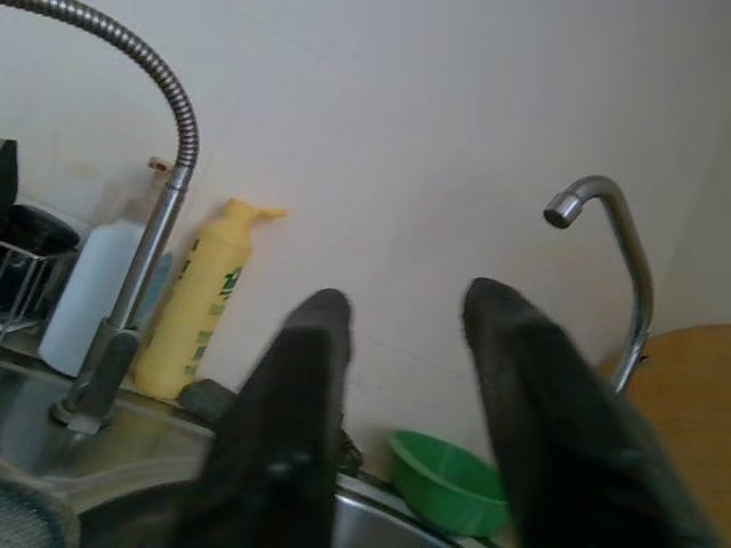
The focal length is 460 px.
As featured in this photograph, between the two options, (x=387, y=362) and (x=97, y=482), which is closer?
(x=97, y=482)

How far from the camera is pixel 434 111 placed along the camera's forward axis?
53.6cm

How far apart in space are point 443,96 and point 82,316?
43.4 cm

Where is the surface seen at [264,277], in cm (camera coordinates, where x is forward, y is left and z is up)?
(48.3, 10.6, -1.1)

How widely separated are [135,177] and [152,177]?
16 millimetres

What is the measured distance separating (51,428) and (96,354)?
6.1 centimetres

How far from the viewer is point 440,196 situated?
543 mm

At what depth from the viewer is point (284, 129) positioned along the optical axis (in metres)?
0.491

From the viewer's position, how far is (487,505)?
46.1cm

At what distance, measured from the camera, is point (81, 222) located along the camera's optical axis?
443mm

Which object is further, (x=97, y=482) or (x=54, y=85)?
(x=54, y=85)

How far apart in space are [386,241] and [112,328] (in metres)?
0.289

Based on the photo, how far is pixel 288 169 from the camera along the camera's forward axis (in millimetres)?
492

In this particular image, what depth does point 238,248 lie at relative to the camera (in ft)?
1.518

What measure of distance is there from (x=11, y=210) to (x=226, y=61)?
0.796 feet

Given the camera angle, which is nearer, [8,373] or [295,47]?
[8,373]

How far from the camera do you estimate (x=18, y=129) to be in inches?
16.74

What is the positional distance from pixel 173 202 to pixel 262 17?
9.66 inches

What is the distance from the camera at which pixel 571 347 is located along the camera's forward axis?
73mm

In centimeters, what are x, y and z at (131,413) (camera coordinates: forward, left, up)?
(39.4, 20.0, -12.5)

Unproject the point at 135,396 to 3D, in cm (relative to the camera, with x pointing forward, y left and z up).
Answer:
(42.0, 21.0, -11.8)
